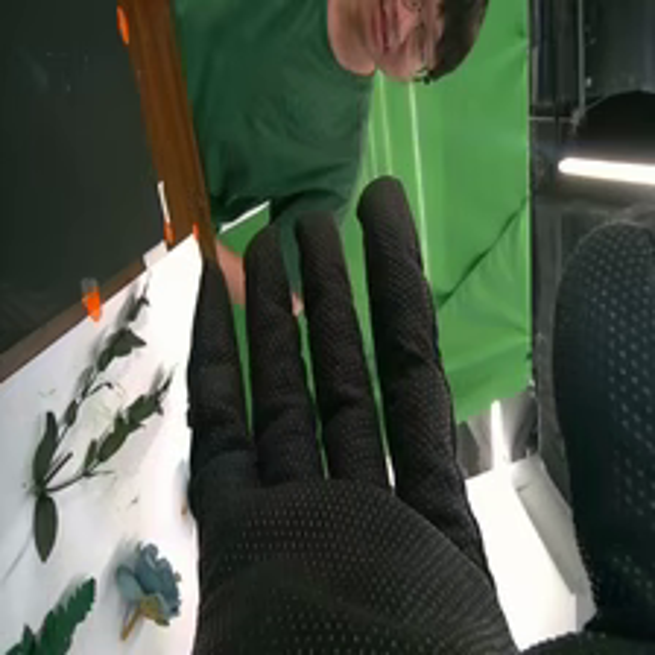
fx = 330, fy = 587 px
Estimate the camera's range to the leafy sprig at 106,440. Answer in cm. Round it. About 22 cm.
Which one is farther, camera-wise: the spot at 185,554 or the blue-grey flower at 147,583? The spot at 185,554.
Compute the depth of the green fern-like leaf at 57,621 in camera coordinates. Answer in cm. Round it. About 17 cm.
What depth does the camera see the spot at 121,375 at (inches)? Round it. About 9 in.
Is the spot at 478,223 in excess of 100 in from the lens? Nope.
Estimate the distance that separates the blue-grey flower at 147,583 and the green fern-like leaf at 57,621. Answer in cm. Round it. About 5 cm.
